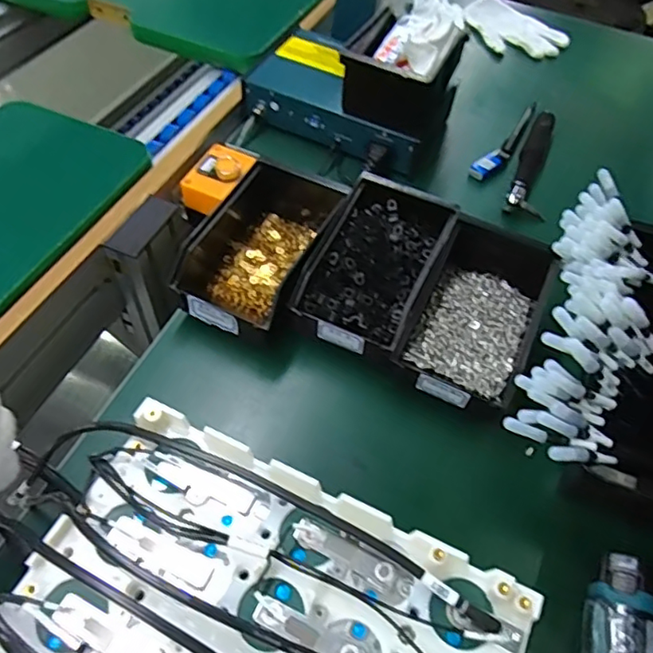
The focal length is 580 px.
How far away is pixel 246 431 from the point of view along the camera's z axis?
0.528 m

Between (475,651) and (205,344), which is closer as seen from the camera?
(475,651)

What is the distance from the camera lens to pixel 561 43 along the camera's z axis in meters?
0.910

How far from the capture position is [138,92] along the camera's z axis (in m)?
1.345

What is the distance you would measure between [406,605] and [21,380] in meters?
0.417

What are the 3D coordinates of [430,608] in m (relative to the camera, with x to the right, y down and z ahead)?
(0.052, 0.141, 0.288)

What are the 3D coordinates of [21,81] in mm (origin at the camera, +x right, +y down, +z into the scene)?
(-1130, -909, 2141)

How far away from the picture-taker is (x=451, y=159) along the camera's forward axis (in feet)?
2.434

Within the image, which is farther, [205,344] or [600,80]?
[600,80]

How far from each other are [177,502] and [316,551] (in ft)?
0.261

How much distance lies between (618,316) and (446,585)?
0.777ft

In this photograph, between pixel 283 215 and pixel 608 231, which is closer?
pixel 608 231

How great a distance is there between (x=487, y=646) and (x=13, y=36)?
3.328 feet

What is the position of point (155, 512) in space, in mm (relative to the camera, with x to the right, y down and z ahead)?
(-90, 98, 304)

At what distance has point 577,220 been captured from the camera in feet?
1.644

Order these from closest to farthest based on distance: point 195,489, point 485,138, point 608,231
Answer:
point 195,489 < point 608,231 < point 485,138

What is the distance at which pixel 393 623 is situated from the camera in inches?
11.17

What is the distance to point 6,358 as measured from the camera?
1.668 feet

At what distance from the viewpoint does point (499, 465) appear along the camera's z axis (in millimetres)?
492

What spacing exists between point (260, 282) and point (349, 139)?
0.234 meters

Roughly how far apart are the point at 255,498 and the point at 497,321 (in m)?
0.304

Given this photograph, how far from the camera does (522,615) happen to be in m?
0.284

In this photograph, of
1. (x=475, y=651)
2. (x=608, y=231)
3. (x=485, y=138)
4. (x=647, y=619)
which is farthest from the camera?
(x=485, y=138)
